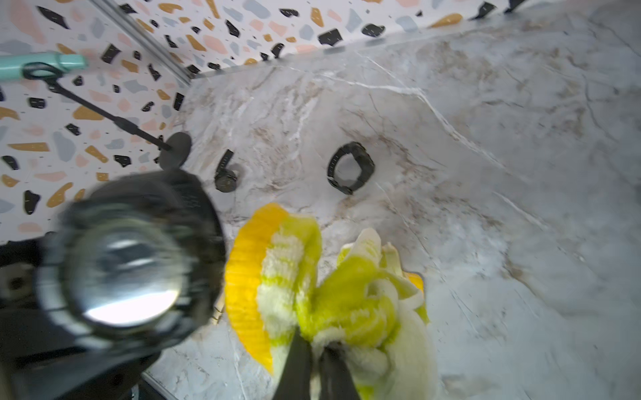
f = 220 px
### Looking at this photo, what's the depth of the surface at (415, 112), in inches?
I'd say 15.2 inches.

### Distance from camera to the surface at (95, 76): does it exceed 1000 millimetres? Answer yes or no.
No.

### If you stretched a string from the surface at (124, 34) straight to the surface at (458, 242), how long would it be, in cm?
The distance is about 92.6 centimetres.

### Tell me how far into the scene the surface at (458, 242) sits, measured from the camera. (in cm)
Around 30.4 centimetres.

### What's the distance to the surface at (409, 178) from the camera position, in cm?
Approximately 35.7 centimetres.

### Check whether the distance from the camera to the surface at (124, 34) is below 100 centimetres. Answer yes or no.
Yes.

